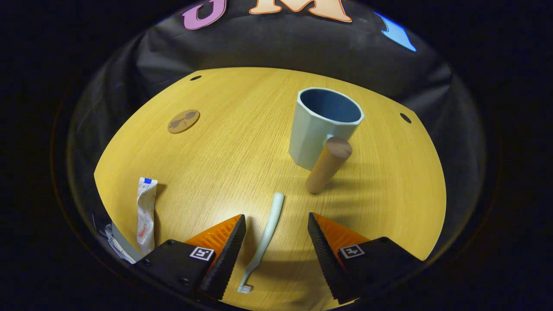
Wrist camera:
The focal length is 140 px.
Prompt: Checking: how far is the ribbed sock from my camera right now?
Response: I don't see any ribbed sock in this image.

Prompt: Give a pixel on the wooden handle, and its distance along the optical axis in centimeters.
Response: 327,165, 10.3 cm

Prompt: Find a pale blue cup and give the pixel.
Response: 319,127

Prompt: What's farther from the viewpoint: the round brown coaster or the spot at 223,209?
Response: It would be the round brown coaster.

